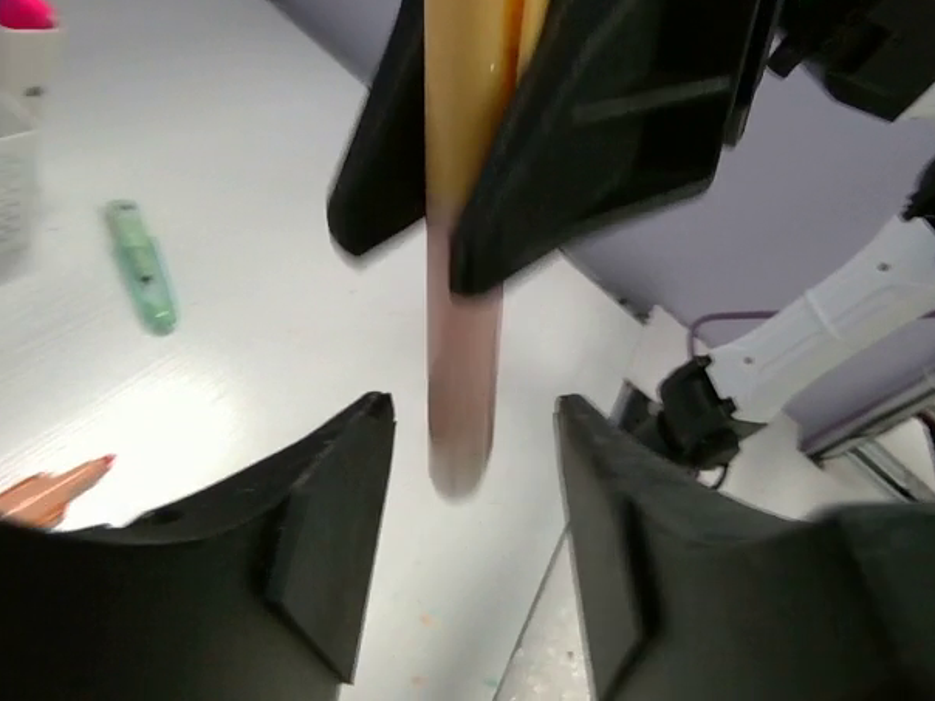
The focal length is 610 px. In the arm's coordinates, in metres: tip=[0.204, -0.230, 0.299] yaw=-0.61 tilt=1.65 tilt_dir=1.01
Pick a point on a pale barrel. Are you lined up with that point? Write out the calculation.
Pale barrel: at (463, 369)
Going straight down, the gripper lands at: (226, 689)
Offset right in the picture ≈ -0.012 m, ignoring height (the point only appears right of the landing spot because of the viewpoint)
Offset up in the picture ≈ -0.009 m, ignoring height (the point only appears above the landing spot because of the viewpoint)
Picture right, in the arm's axes = (cos(yaw), sin(yaw)) = (cos(-0.61), sin(-0.61)) = (0.820, -0.573)
Picture up, in the arm's axes = (-sin(yaw), cos(yaw)) = (0.573, 0.820)
Move = offset right · picture right + offset up · picture up = -0.012 · (0.820, -0.573) + (-0.009) · (0.573, 0.820) = (-0.015, -0.001) m
New position = tip + move = (0.204, -0.230) + (-0.015, -0.001) = (0.189, -0.231) m
Distance to move = √((-0.015)² + (-0.001)²) = 0.015 m
Lined up (within 0.02 m)? 0.015 < 0.02, so yes
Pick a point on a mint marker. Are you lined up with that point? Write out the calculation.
Mint marker: at (140, 265)
Going straight down, the gripper lands at: (226, 689)
Offset right in the picture ≈ -0.145 m
Offset up in the picture ≈ 0.256 m
Picture right, in the arm's axes = (cos(yaw), sin(yaw)) = (cos(-0.61), sin(-0.61)) = (0.820, -0.573)
Picture up, in the arm's axes = (-sin(yaw), cos(yaw)) = (0.573, 0.820)
Move = offset right · picture right + offset up · picture up = -0.145 · (0.820, -0.573) + 0.256 · (0.573, 0.820) = (0.028, 0.293) m
New position = tip + move = (0.204, -0.230) + (0.028, 0.293) = (0.232, 0.063) m
Distance to move = √(0.028² + 0.293²) = 0.294 m
Lined up (within 0.02 m)? 0.294 ≥ 0.02, so no
